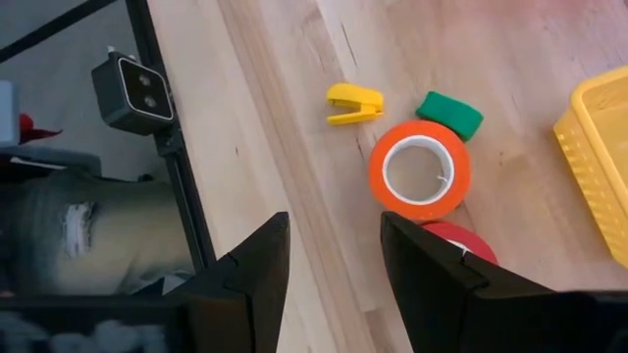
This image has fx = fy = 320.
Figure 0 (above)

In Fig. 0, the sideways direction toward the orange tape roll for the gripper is right.
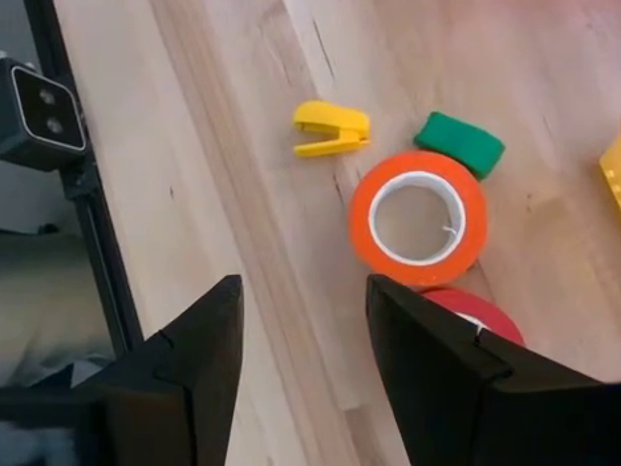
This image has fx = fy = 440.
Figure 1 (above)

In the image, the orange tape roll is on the right.
